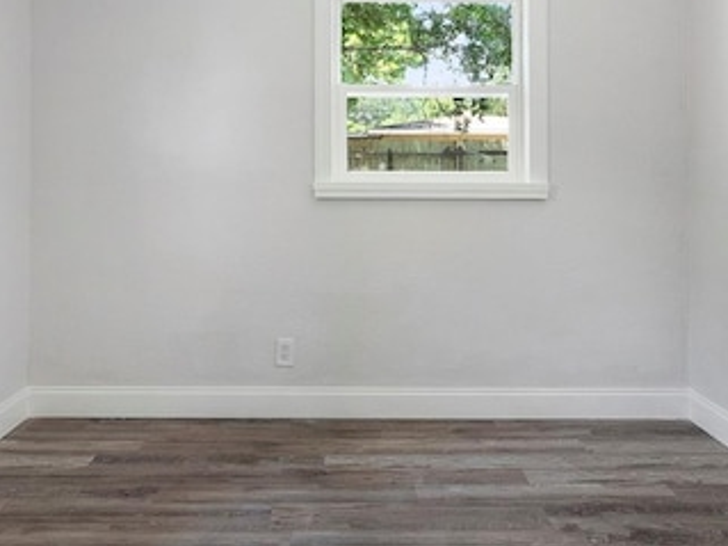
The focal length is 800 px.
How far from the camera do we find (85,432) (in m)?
3.53

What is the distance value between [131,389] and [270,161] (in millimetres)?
1257

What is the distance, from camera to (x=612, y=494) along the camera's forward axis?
2.85 metres

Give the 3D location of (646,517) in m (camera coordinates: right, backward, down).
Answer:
(0.94, -2.65, 0.81)

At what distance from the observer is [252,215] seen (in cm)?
371

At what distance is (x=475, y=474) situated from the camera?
3047mm

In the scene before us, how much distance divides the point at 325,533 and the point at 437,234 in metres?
1.64

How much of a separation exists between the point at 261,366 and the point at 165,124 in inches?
47.6

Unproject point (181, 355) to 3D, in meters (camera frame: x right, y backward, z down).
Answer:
(-0.86, -3.76, 0.39)

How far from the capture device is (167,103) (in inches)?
145

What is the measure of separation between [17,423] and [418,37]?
2.57m

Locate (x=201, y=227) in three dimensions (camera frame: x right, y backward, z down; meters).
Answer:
(-0.75, -3.71, -0.21)

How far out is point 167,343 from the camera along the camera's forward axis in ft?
12.3

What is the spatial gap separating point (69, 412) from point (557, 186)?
2.52 meters

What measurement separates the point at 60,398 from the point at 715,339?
117 inches

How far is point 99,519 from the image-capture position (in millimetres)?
2615

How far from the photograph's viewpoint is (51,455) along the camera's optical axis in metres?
3.24

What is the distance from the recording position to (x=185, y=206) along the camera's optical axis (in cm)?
370
